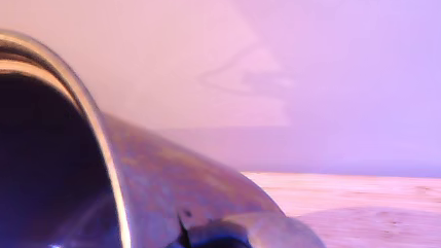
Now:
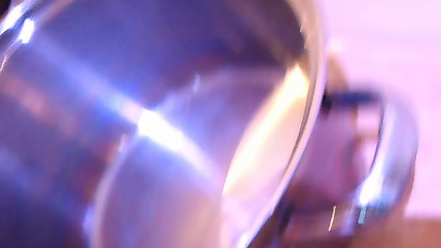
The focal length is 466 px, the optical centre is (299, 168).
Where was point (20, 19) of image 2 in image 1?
out of view
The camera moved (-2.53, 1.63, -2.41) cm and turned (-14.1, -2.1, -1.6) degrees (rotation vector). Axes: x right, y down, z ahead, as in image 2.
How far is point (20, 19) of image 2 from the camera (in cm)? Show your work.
Match in image 1: out of view, so can't triangulate
Depth by eye ≈ 28.6 cm
